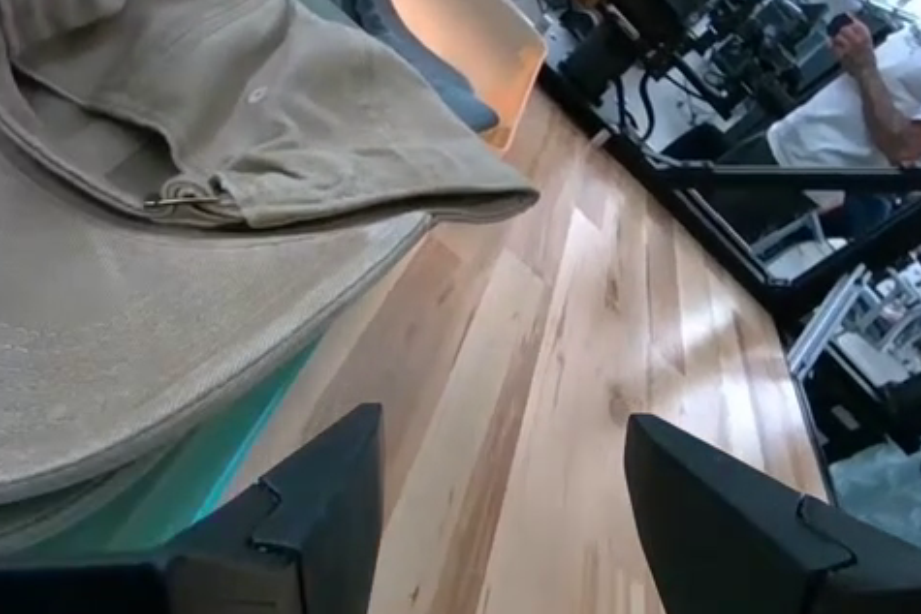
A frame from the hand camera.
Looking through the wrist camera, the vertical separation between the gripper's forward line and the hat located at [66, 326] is 1 cm up.
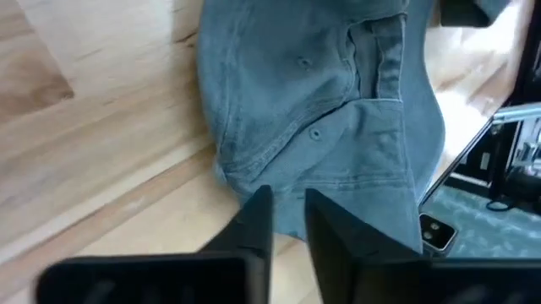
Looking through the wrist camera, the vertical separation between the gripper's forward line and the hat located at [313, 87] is 4 cm up.
